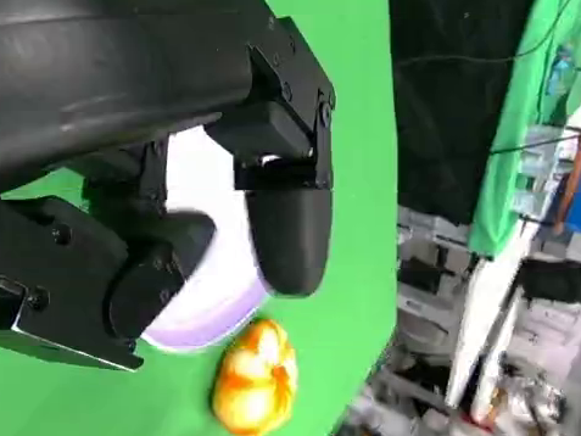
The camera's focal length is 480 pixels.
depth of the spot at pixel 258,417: 40.8 cm
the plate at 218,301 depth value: 38.3 cm
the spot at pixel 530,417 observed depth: 264.1 cm
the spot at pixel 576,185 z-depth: 104.4 cm
